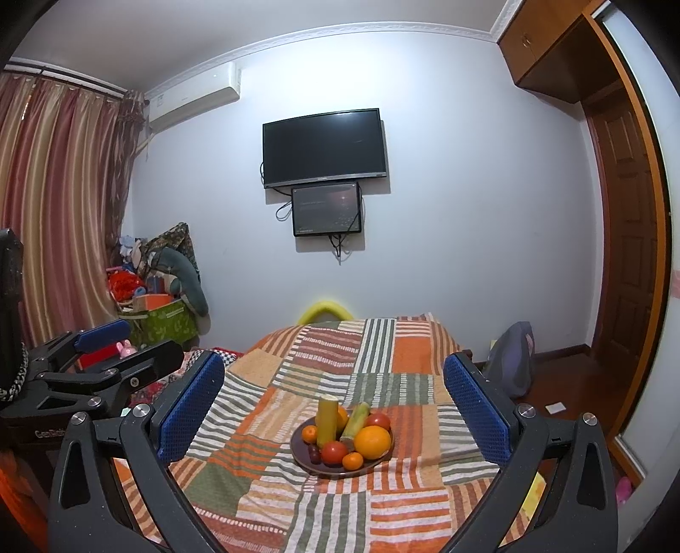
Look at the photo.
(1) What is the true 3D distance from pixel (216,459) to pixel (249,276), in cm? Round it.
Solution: Roughly 139 cm
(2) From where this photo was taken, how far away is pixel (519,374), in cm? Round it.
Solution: Roughly 116 cm
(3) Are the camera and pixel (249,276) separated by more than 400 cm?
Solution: No
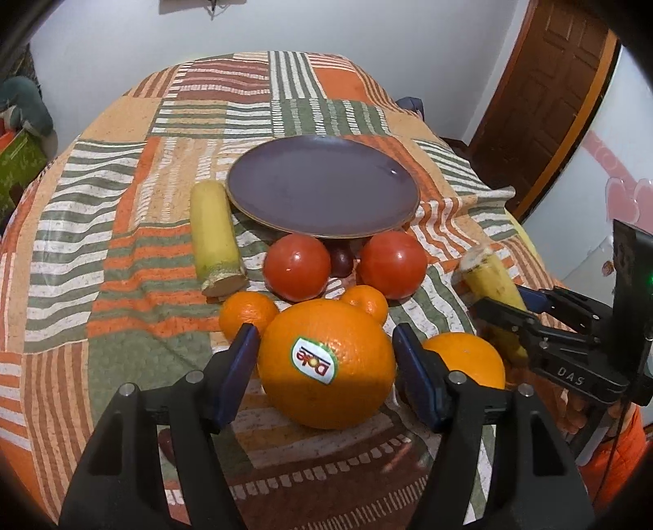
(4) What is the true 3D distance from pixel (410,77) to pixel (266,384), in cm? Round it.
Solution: Roughly 178 cm
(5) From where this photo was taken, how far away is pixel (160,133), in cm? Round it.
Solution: Roughly 27 cm
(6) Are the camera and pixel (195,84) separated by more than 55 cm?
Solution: No
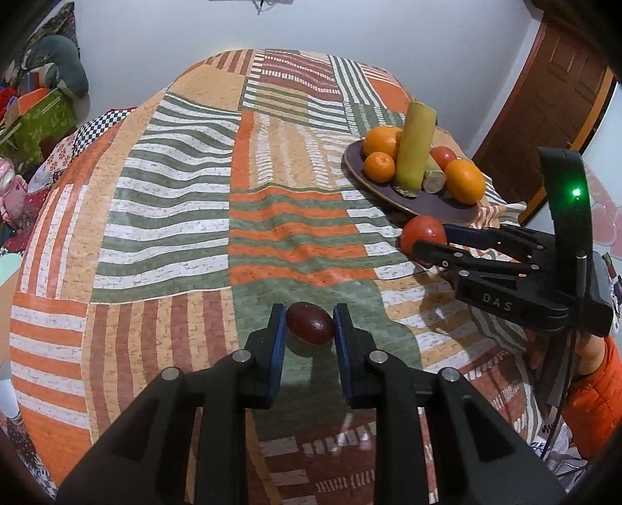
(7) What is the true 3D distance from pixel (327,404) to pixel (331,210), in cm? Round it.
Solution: Roughly 17 cm
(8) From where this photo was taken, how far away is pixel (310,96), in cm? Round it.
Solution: Roughly 40 cm
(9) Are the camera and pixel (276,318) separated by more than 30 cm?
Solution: No
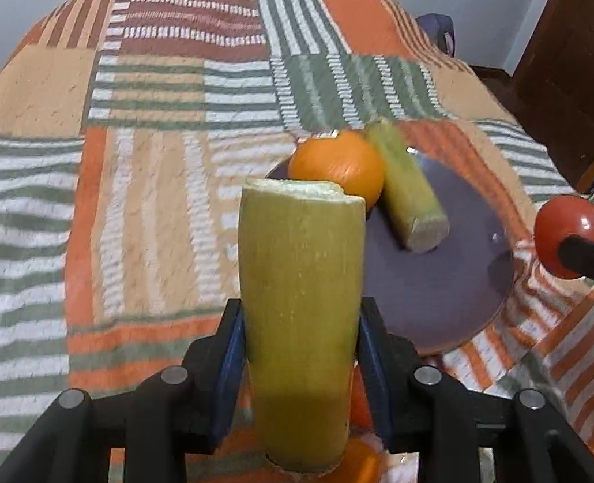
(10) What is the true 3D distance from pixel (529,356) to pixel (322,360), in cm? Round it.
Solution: Roughly 19 cm
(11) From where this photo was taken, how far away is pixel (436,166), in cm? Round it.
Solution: Roughly 29 cm
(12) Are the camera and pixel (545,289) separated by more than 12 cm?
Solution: Yes
